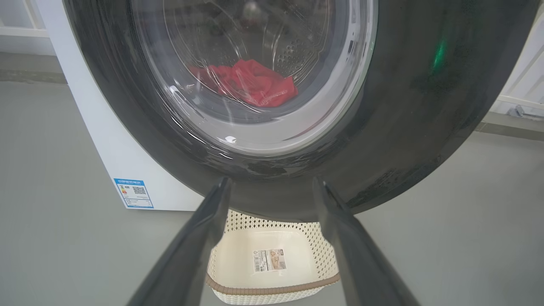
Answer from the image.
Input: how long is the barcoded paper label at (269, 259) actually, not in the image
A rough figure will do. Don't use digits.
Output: Eight centimetres
